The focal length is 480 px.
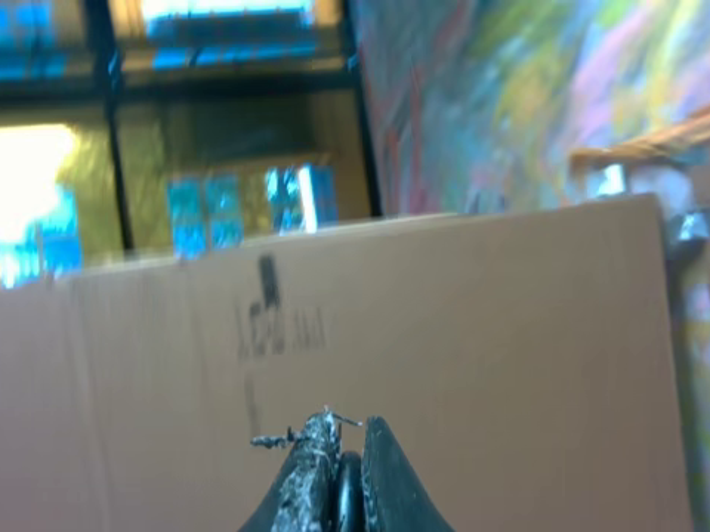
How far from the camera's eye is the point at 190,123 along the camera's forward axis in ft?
4.86

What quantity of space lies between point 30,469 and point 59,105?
1204mm

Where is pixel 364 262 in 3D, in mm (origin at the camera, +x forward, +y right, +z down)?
(595, 12, -5)

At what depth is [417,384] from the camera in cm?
63.0

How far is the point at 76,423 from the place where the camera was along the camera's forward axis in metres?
0.56

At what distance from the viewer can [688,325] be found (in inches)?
28.94

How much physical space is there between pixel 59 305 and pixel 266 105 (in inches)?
44.60

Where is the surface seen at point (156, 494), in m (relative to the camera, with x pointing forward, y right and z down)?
(0.580, -0.240, 0.277)

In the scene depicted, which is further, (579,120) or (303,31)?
(303,31)

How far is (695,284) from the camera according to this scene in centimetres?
71.2

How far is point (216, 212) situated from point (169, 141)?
0.26 meters

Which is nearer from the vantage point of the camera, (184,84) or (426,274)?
(426,274)

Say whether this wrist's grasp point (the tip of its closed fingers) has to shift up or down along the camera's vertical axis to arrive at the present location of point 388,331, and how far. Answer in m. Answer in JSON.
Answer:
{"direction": "down", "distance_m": 0.049}

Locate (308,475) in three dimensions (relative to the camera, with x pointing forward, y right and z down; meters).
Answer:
(0.068, -0.007, 0.030)

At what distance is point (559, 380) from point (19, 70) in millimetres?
1606

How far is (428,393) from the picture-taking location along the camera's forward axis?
0.63 meters

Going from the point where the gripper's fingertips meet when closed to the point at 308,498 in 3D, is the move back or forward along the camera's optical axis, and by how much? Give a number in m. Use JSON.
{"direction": "back", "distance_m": 0.033}

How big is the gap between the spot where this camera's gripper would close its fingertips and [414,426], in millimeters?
573

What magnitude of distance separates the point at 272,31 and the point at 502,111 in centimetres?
88.4

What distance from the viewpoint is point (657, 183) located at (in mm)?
728

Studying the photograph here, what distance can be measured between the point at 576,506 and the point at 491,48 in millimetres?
836

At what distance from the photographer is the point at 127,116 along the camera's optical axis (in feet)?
4.73

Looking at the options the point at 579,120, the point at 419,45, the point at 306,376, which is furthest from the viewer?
the point at 419,45

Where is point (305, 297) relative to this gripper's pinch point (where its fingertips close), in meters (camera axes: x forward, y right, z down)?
(0.490, -0.060, 0.004)

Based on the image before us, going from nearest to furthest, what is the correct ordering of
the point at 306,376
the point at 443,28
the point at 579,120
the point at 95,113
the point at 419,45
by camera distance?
the point at 306,376 < the point at 579,120 < the point at 443,28 < the point at 419,45 < the point at 95,113

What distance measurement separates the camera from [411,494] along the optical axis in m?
0.06

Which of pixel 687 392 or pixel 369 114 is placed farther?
pixel 369 114
